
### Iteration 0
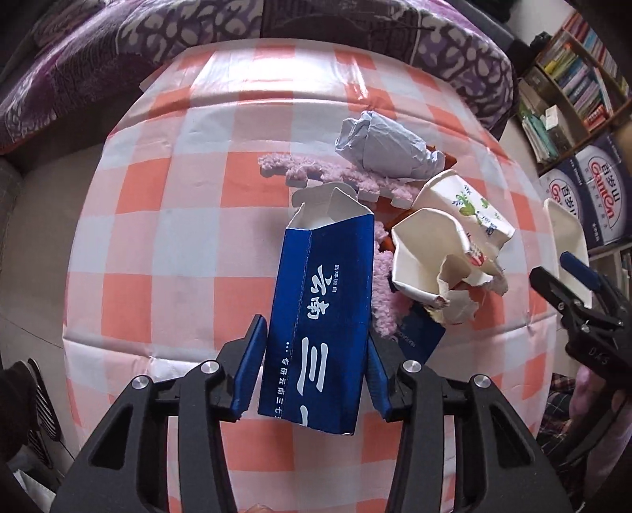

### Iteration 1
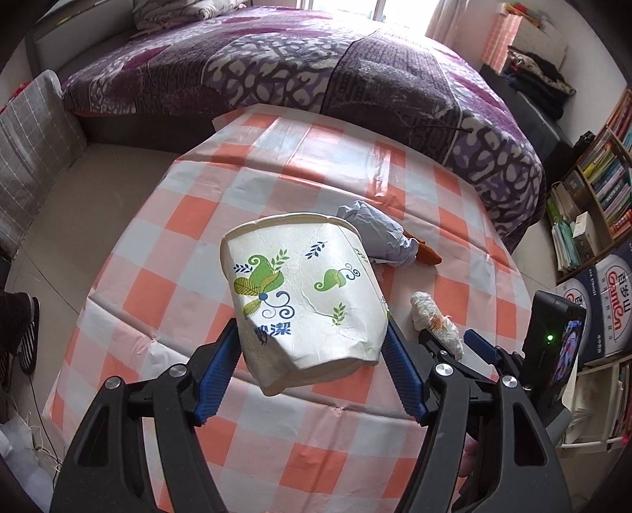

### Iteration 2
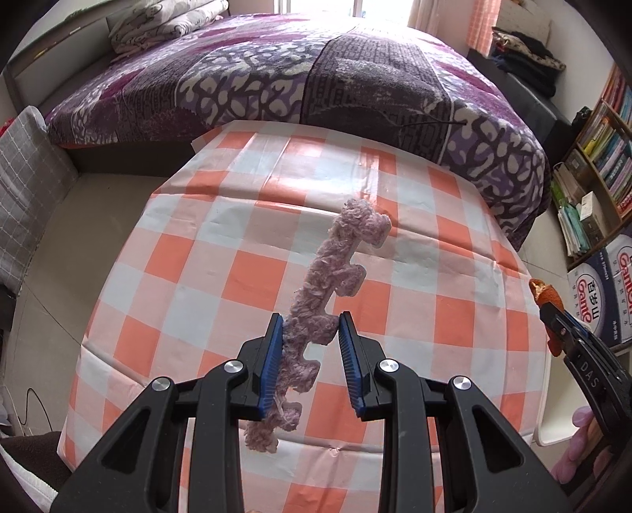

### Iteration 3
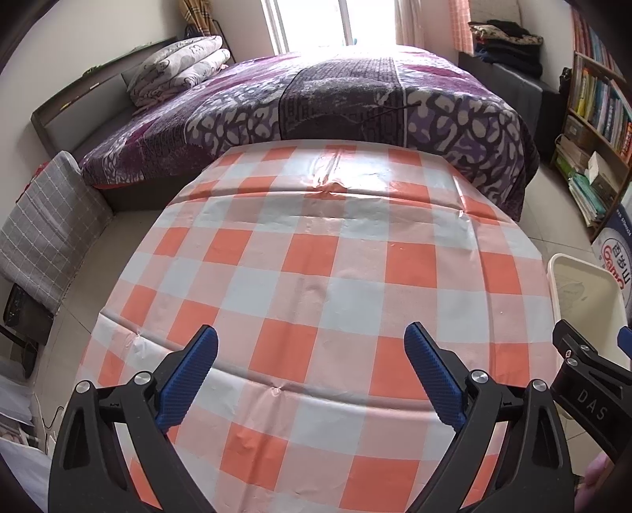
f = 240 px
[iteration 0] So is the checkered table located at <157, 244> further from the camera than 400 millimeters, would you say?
no
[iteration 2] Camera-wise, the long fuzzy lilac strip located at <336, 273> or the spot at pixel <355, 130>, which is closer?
The long fuzzy lilac strip located at <336, 273> is closer to the camera.
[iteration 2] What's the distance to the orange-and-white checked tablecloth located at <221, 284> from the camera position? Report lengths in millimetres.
Estimated at 241 millimeters.
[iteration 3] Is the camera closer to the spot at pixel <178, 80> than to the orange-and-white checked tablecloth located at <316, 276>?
no
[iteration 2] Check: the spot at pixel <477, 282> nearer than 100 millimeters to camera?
no
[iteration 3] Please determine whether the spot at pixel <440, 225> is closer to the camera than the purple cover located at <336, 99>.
yes
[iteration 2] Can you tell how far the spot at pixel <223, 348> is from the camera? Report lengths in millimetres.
About 213 millimeters from the camera.
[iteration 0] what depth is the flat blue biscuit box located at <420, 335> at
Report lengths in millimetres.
Depth: 161 millimeters.
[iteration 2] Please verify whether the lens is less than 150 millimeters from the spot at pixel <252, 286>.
no
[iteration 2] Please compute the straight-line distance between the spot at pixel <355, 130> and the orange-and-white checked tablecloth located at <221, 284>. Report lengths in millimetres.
It's about 330 millimeters.
